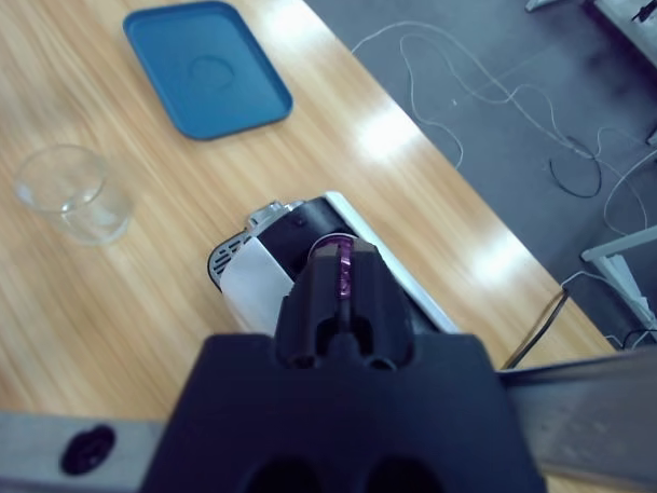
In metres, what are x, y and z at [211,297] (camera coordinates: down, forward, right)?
(0.057, 0.365, -0.131)

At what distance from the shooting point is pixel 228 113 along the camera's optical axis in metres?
0.46

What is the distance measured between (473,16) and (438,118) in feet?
3.28

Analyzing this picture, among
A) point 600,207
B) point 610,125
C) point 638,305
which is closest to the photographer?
point 638,305

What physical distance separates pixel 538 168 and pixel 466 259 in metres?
1.59

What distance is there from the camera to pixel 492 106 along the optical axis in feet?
5.88

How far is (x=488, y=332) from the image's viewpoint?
0.43 meters

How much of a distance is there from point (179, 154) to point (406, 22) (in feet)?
6.54

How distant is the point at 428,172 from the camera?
0.51 m

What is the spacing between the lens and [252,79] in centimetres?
49.2

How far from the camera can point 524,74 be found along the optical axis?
1982 millimetres

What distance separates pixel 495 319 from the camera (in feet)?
1.44

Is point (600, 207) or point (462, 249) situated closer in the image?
point (462, 249)

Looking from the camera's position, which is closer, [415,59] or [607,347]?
[607,347]

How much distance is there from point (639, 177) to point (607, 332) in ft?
3.70

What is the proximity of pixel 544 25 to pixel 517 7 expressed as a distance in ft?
0.77

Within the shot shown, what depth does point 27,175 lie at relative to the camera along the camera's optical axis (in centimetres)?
29.8

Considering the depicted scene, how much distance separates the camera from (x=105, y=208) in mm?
362

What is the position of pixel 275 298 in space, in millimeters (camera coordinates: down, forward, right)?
(28, 175, -29)

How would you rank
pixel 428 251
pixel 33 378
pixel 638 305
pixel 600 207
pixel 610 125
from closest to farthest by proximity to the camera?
pixel 33 378, pixel 428 251, pixel 638 305, pixel 600 207, pixel 610 125

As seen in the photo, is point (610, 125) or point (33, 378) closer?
point (33, 378)

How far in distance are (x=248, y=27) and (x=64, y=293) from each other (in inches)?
17.64

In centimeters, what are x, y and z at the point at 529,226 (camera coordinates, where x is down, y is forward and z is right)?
(-10.1, 152.5, 97.8)
